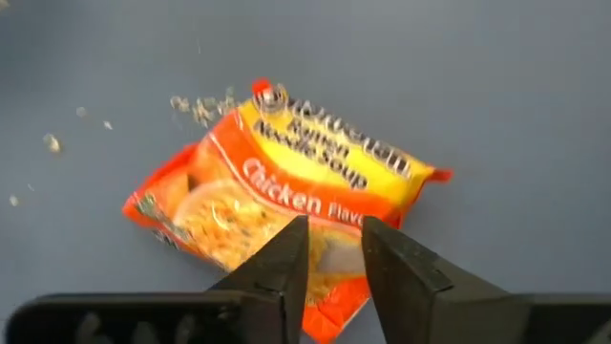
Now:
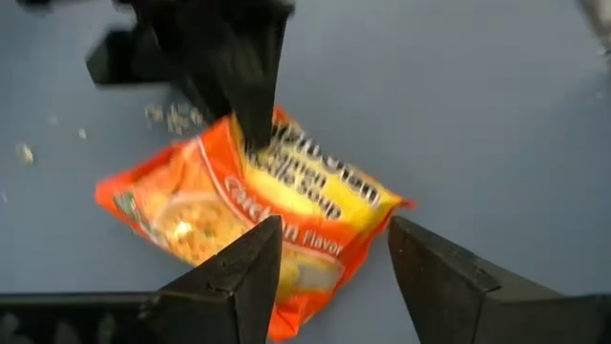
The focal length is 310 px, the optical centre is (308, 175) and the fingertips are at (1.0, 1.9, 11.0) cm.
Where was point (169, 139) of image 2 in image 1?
[192, 134]
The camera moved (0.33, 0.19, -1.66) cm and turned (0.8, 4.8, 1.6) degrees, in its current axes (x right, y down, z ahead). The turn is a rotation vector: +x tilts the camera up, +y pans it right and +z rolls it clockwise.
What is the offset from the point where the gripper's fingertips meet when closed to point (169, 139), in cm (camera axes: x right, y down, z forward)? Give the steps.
Match in image 1: (192, 134)
Lens distortion: small
Corrected for the turn = (192, 134) rotated by (-0.8, -4.8, -1.6) degrees = (160, 141)
Parallax in x = 160 - 169 = -9 px, too small to triangulate
Depth by eye ≈ 22.6 cm
Right of the camera = (x - centre x) × depth / focal length = (169 - 308) × 22.6 / 310 = -10.1 cm
Down from the camera = (y - centre y) × depth / focal length = (139 - 175) × 22.6 / 310 = -2.6 cm
From the fingertips = (right, down, depth) - fingertips = (-10.1, -2.6, 22.6) - (1.0, 1.9, 11.0) = (-11.1, -4.5, 11.6) cm
Between the fingers? no
